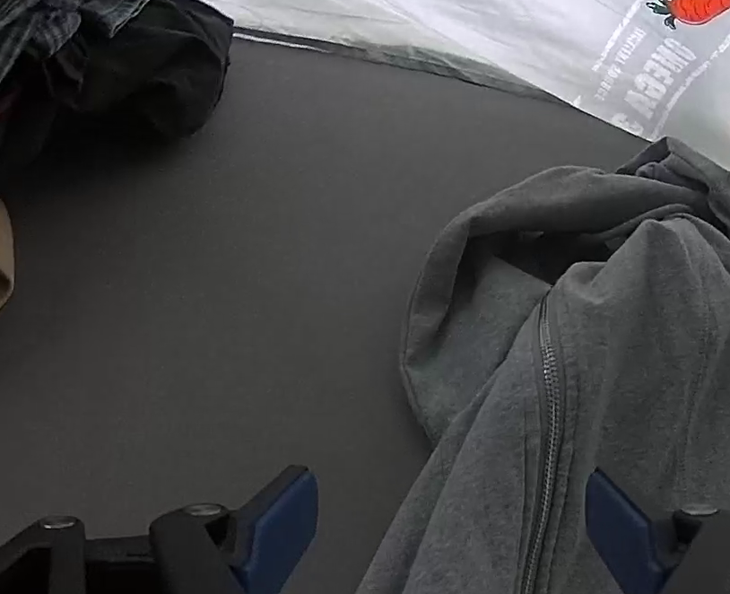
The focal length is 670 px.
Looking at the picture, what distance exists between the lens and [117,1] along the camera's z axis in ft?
1.533

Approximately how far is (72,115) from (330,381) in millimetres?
283

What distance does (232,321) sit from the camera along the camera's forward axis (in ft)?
1.312

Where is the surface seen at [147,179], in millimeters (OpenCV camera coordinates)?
(-170, -91, 493)

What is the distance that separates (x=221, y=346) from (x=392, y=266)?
12.5 cm

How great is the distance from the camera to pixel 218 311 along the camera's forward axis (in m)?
0.405

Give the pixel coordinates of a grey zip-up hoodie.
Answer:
(632, 316)

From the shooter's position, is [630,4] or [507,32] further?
[507,32]

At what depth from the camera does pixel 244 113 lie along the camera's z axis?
56.1 centimetres

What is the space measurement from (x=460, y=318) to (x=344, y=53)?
0.385 m

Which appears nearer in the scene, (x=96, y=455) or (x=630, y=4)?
(x=96, y=455)

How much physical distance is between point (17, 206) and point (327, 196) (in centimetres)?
24.5

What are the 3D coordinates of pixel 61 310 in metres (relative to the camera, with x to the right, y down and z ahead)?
(-0.197, 0.007, 0.401)

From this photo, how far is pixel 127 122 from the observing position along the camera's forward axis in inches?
19.85

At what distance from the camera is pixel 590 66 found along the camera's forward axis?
55.2 centimetres

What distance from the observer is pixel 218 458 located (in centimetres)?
33.5

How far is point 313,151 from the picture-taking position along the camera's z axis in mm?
526

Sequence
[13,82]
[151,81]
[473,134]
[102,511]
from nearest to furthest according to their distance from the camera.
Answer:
[102,511], [13,82], [151,81], [473,134]

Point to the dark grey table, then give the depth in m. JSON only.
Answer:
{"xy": [166, 387], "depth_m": 0.365}
